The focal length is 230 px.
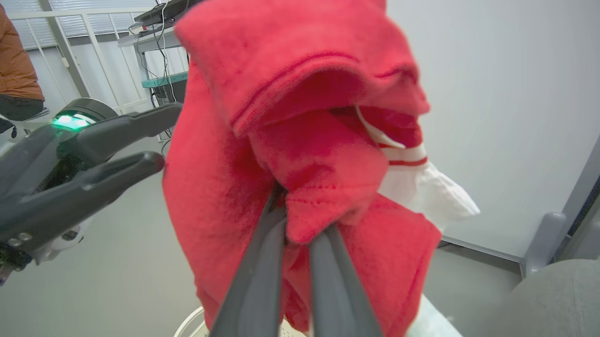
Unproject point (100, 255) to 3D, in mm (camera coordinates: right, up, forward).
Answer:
(-739, -330, 832)

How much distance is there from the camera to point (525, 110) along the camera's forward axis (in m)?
0.46

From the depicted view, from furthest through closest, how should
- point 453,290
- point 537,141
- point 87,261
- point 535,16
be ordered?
point 87,261
point 453,290
point 537,141
point 535,16

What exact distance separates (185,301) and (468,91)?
907mm

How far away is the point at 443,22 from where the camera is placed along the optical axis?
1.517 ft

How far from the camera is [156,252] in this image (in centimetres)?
81.5

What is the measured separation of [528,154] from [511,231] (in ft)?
0.73

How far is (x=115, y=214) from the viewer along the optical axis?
41.22 inches

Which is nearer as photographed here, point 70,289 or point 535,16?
point 535,16

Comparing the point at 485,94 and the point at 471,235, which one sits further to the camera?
the point at 471,235

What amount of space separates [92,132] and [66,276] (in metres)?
1.02

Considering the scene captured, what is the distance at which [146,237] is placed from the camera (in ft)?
2.93

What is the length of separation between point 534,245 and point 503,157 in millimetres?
264

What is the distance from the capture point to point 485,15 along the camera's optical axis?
422mm

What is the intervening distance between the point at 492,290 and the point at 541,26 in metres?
0.64

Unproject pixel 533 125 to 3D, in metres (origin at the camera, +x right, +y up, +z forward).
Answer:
(0.499, 0.089, 0.458)

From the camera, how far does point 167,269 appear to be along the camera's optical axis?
29.52 inches

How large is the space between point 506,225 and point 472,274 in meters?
0.19

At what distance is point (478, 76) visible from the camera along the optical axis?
0.47m

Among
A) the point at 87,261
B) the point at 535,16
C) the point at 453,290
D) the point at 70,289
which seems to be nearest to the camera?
the point at 535,16

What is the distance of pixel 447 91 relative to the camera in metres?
0.52

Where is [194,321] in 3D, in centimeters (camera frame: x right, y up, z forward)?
(-23.3, -35.1, 50.9)

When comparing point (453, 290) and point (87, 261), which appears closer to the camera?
point (453, 290)
